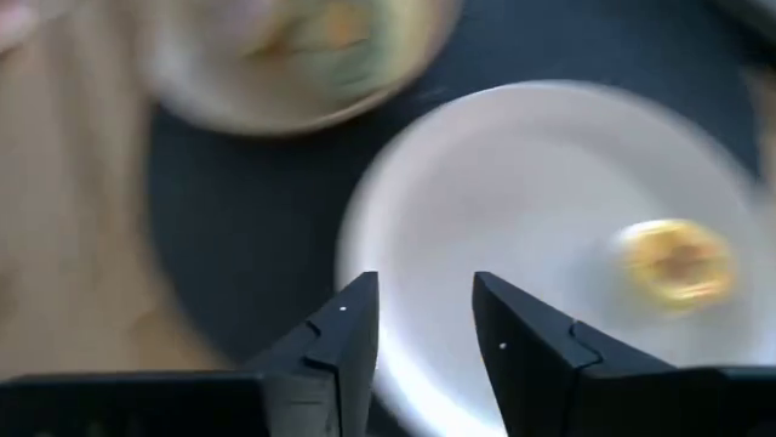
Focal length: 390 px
1. What left-right shift would put the TCP in line with the white plate located at [542, 163]? Give it in millimeters. Return JSON. Count right as positive.
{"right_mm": 73}
2. Check whether the yellow mini donut located at [674, 253] sits less than 250mm away from the jaw tips. Return JSON.
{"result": true}
3. Robot, how far up or down in your own frame do you need to shift to line up with the white plate located at [542, 163]? Give it in millimeters. Return JSON. Positive means up.
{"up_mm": 7}
4. Along the tool's pointing axis, how far past the tip is the white plate located at [542, 163]? Give it in millimeters. Return JSON.
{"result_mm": 125}
